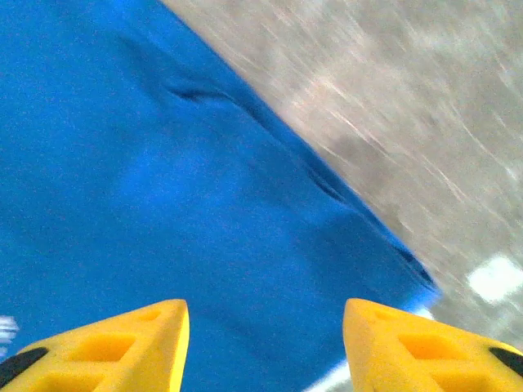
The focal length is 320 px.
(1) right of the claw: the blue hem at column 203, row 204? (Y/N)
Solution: N
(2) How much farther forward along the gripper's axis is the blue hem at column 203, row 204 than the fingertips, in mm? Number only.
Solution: 73
